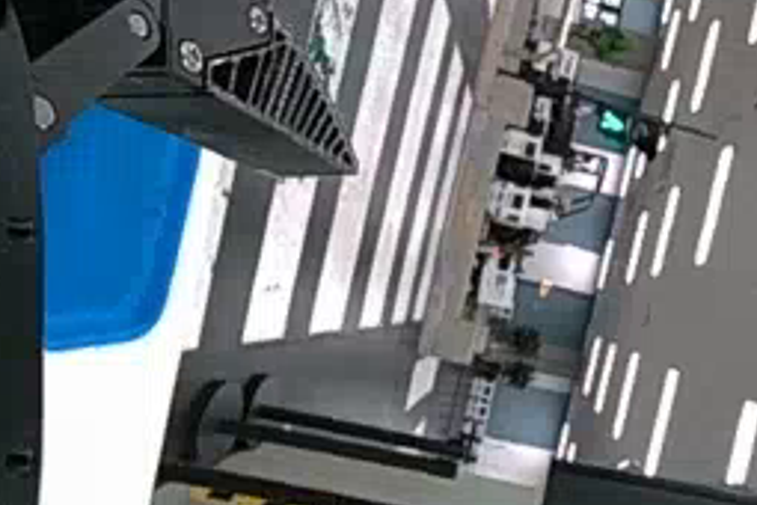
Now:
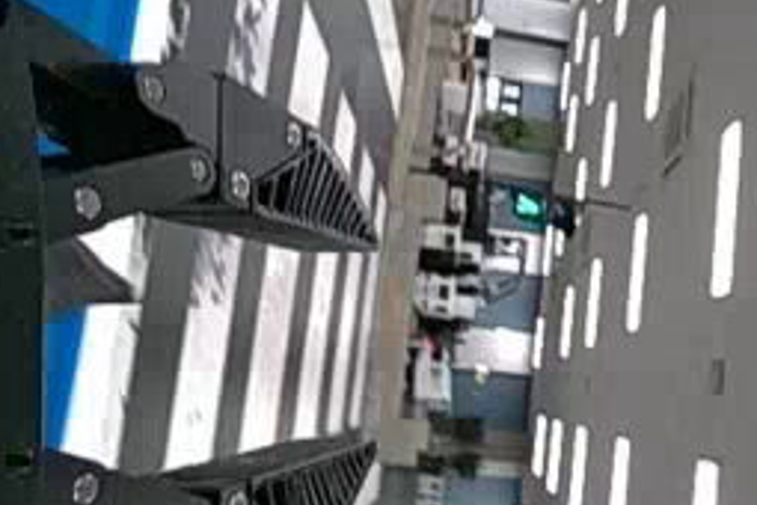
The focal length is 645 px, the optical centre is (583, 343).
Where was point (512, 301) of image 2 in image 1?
[584, 219]
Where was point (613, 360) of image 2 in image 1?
[676, 292]
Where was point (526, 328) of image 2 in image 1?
[595, 248]
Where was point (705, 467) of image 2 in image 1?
[750, 408]
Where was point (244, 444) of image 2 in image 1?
[315, 321]
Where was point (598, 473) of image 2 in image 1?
[645, 400]
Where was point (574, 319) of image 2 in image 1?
[644, 245]
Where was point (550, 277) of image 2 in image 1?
[626, 200]
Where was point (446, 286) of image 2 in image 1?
[521, 196]
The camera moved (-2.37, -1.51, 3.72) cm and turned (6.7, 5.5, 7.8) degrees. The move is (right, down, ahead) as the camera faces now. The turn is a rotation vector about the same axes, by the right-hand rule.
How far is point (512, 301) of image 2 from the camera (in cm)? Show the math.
Match in image 1: (584, 219)
Lens distortion: small
Corrected for the turn = (584, 219) rotated by (-6.7, -5.5, -7.8) degrees = (511, 300)
Parallax in x = 511 − 512 = -1 px, too small to triangulate
Depth by eye ≈ 920.7 cm
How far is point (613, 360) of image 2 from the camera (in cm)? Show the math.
Match in image 1: (676, 292)
Lens distortion: small
Corrected for the turn = (676, 292) rotated by (-6.7, -5.5, -7.8) degrees = (611, 360)
Parallax in x = 611 − 613 = -2 px, too small to triangulate
Depth by eye ≈ 647.2 cm
